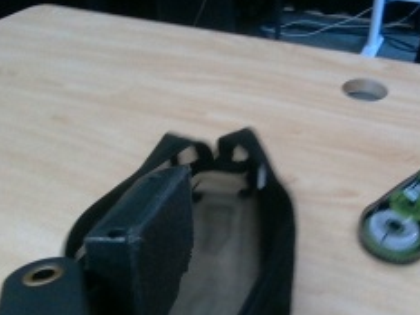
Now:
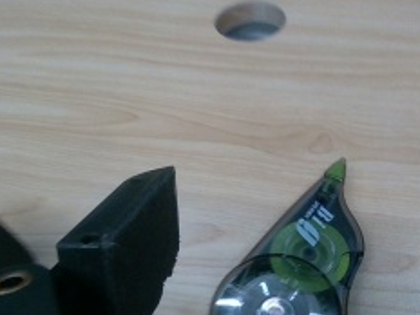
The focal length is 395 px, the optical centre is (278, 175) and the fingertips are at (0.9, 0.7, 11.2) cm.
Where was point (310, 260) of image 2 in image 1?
[411, 207]
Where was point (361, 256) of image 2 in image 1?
out of view
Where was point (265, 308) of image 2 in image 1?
[390, 221]
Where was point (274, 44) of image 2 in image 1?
[380, 104]
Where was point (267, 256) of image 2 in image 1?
[387, 202]
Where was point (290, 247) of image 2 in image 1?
[400, 200]
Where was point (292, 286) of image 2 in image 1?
[404, 215]
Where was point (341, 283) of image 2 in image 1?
out of view
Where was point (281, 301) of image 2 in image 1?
[399, 219]
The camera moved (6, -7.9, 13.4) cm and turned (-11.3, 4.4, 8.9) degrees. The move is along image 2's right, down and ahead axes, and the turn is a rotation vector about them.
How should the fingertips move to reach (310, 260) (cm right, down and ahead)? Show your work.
Same point in image 1: (411, 207)
Lens distortion: small
With the camera's turn undone = (411, 207) rotated by (11.3, -4.4, -8.9) degrees = (376, 111)
Shift in y = 111 − 260 = -149 px
Pixels from centre = 111 − 175 = -64 px
Depth = (focal length × move down − pixels from centre × move ahead) ÷ shift = (395 × (-7.9) − (-64) × 13.4) ÷ (-149) = (-3120.5 − (-857.6)) ÷ (-149) = -2262.9 ÷ (-149) = 15.2 cm
Right of the camera = (x − centre x) × depth ÷ focal length = (310 − 278) × 15.2 ÷ 395 = 1.2 cm
Down from the camera = (y − centre y) × depth ÷ focal length = (260 − 175) × 15.2 ÷ 395 = 3.3 cm
From the fingertips = (right, down, depth) − fingertips = (1.2, 3.3, 15.2) − (0.9, 0.7, 11.2) = (0.3, 2.6, 4.0) cm
Between the fingers? no
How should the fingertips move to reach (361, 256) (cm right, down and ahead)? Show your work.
Same point in image 1: out of view, so can't triangulate
Depth by eye ≈ 15.7 cm
Right of the camera = (x − centre x) × depth ÷ focal length = (361 − 278) × 15.7 ÷ 395 = 3.3 cm
Down from the camera = (y − centre y) × depth ÷ focal length = (256 − 175) × 15.7 ÷ 395 = 3.2 cm
From the fingertips = (right, down, depth) − fingertips = (3.3, 3.2, 15.7) − (0.9, 0.7, 11.2) = (2.4, 2.5, 4.5) cm
Between the fingers? no
